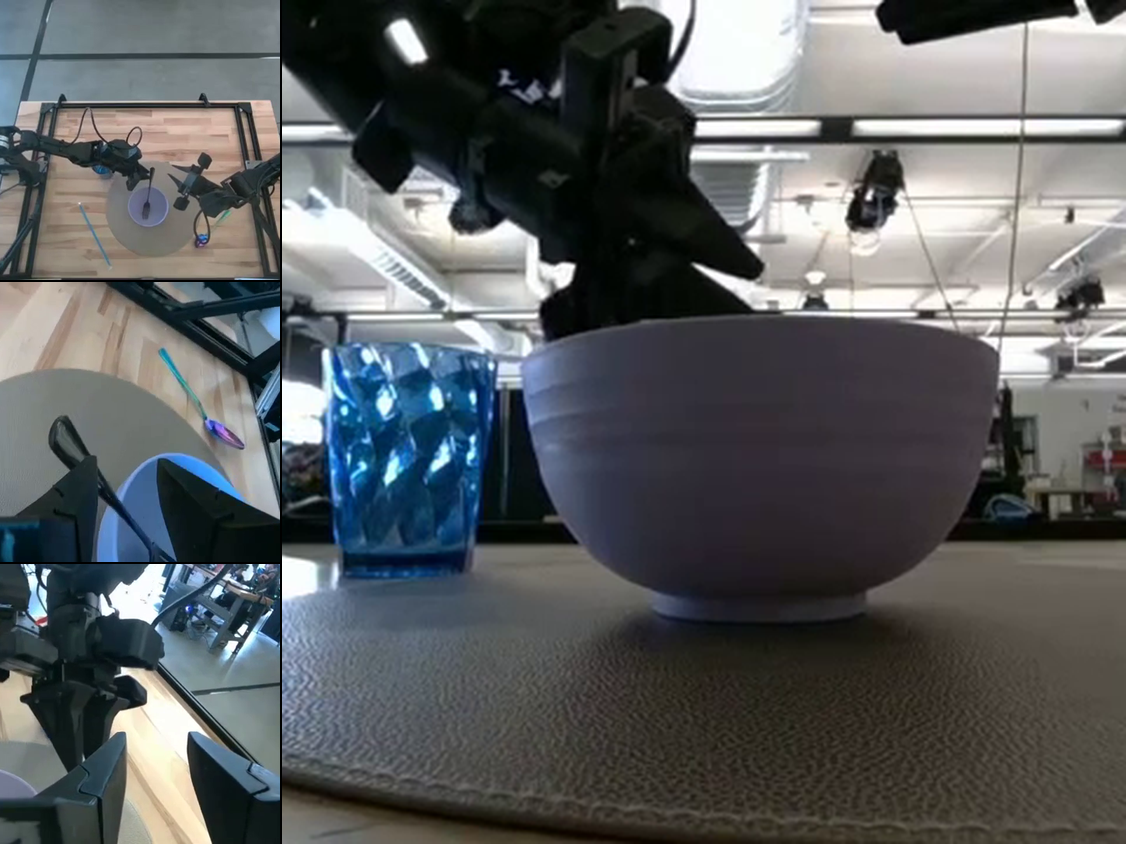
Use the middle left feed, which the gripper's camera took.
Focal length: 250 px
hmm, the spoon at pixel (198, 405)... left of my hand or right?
Right!
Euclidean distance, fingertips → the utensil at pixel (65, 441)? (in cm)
Distance is 3.4 cm.
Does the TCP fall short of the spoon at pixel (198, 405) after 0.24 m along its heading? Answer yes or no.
Yes
